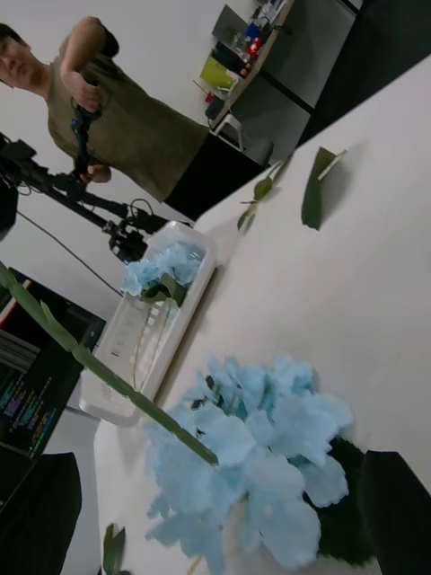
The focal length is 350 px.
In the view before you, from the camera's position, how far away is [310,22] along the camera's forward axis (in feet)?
8.535

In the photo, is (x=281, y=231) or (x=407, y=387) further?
(x=281, y=231)

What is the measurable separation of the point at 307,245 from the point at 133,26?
244.8 centimetres

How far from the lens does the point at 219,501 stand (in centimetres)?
20.5

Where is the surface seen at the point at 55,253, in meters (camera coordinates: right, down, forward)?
(-0.956, -0.215, 2.161)

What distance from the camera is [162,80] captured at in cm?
227.2

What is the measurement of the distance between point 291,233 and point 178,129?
1.068m

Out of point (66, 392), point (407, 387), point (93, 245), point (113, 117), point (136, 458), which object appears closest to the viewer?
point (407, 387)

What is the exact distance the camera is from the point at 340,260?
337 mm

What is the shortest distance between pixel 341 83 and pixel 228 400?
9.267 ft

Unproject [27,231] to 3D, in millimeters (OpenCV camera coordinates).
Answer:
(-1097, -343, 2097)

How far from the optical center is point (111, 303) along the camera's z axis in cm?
229.7

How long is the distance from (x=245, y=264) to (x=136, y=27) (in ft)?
7.684

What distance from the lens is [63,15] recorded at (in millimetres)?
2044

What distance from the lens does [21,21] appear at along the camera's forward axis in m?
1.982

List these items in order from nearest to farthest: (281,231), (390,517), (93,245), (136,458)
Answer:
(390,517), (281,231), (136,458), (93,245)

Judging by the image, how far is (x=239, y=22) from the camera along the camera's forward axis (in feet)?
7.481

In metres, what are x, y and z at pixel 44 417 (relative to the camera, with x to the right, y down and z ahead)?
(-0.826, 0.639, 1.739)

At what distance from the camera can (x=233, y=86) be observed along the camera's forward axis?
2175 mm

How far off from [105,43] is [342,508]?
1383 mm

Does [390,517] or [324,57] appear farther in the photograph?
[324,57]

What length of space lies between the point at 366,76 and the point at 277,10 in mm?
689

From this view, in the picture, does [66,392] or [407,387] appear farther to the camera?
[66,392]
